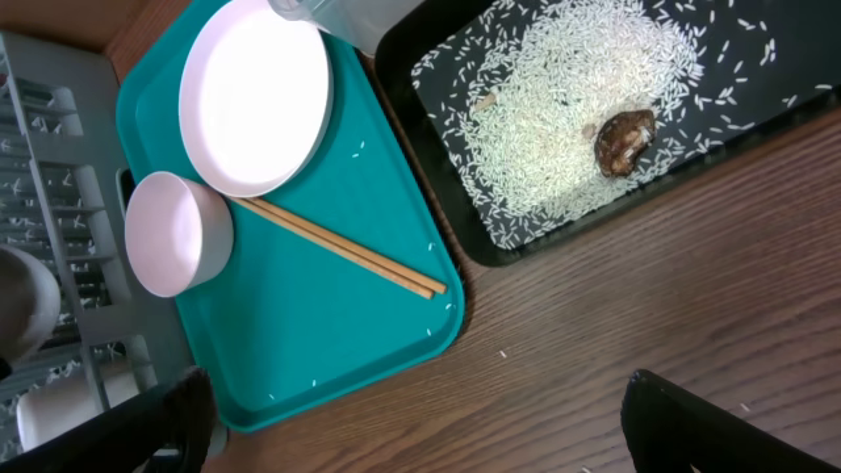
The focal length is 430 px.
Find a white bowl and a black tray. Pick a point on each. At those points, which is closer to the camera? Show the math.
White bowl: at (179, 225), depth: about 44.2 cm
Black tray: at (807, 66), depth: about 23.4 cm
Depths: 23.4 < 44.2
Closer to the camera: black tray
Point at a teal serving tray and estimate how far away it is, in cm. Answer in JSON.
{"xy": [305, 327], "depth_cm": 39.2}
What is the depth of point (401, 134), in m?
0.344
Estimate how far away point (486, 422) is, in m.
0.323
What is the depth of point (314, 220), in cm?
38.4
